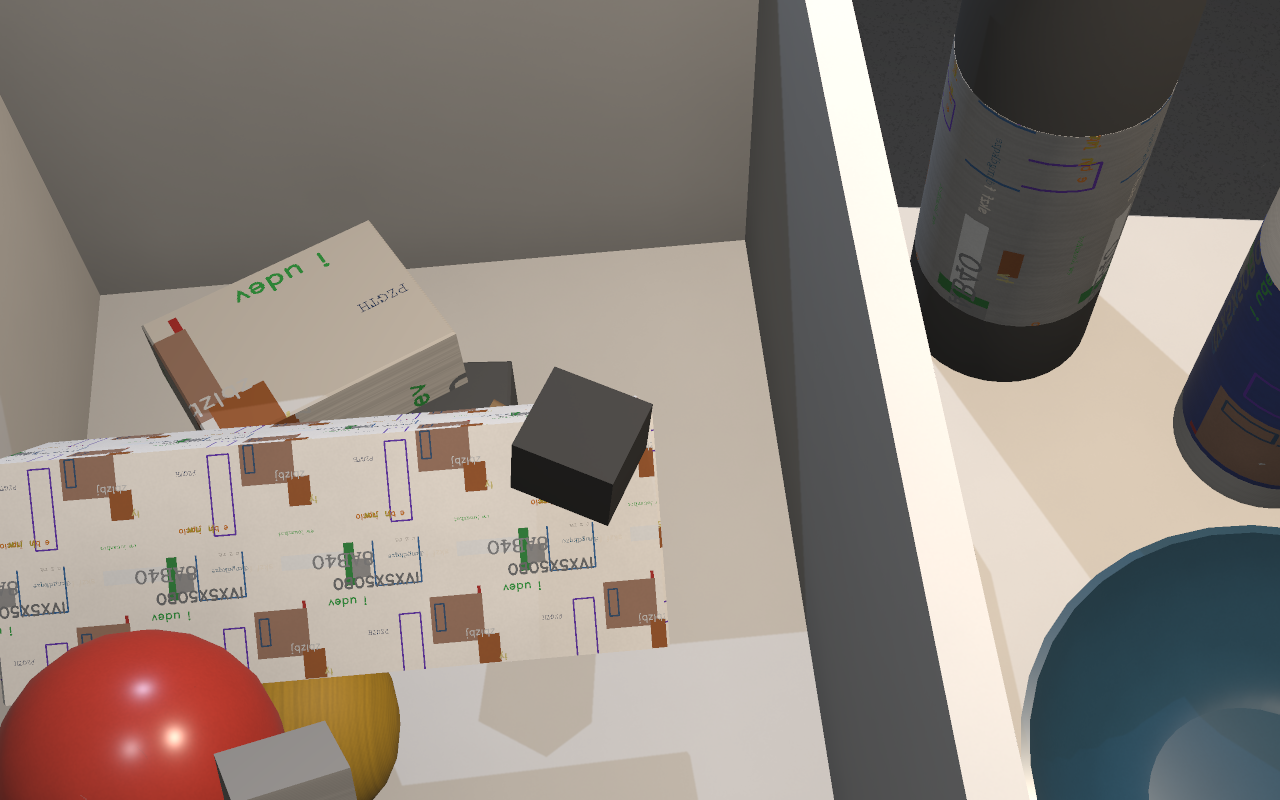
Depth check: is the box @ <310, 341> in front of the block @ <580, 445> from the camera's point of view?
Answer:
no
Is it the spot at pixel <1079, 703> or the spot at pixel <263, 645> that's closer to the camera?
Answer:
the spot at pixel <263, 645>
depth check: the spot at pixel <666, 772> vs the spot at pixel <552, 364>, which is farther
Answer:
the spot at pixel <552, 364>
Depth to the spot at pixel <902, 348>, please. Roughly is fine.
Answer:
426 mm
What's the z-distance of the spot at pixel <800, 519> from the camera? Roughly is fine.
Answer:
611 mm
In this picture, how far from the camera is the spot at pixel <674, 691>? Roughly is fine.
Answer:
609 mm
